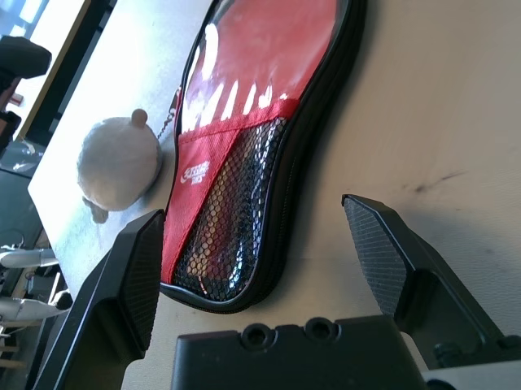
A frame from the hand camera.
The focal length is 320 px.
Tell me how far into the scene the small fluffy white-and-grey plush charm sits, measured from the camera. ~0.281 m
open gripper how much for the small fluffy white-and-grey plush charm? ~0.078 m
